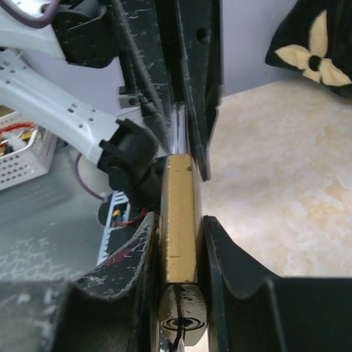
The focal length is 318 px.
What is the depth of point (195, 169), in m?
0.124
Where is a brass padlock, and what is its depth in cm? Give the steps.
Pixel: (181, 213)
Edges: (182, 154), (182, 332)
Apparent span = 332 - 154 = 178 px
Actual span ≈ 6.5 cm
Depth = focal length × actual span / apparent span = 318 × 6.5 / 178 = 11.6 cm
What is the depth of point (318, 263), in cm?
39.4
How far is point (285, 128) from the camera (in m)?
0.579
